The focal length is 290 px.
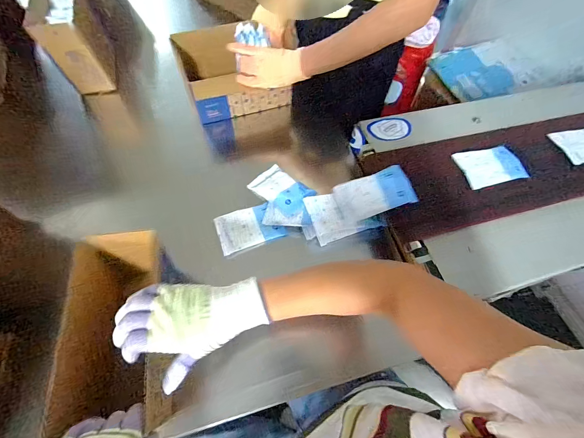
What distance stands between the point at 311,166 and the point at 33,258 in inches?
30.09

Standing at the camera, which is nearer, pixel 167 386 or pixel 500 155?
pixel 167 386

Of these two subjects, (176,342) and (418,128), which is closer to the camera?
(176,342)

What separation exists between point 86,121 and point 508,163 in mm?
1011

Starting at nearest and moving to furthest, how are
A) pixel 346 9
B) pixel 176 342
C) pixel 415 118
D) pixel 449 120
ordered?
pixel 176 342 < pixel 346 9 < pixel 449 120 < pixel 415 118

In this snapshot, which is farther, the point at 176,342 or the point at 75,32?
the point at 75,32

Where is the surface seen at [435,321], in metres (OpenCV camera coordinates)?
(0.143, 0.102, 0.282)

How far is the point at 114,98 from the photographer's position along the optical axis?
0.752m

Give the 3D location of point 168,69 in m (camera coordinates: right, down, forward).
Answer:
(-0.347, -0.424, 0.809)

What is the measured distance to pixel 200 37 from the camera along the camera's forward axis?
638mm

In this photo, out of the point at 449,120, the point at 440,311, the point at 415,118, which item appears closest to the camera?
the point at 440,311

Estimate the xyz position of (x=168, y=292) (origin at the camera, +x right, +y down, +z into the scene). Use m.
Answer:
(-0.143, 0.086, 0.334)

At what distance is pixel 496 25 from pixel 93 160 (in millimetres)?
1538

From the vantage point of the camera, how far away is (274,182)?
2.014 feet

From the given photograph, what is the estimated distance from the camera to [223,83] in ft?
2.112

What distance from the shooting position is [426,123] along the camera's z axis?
1.100 m

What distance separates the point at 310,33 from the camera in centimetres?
65.0

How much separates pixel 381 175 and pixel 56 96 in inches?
32.43

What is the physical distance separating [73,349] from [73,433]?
9.0 centimetres

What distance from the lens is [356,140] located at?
2.206 feet

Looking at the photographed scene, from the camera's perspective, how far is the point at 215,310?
332mm

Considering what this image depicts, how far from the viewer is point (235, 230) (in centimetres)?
56.7

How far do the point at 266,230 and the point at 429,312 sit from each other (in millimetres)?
351
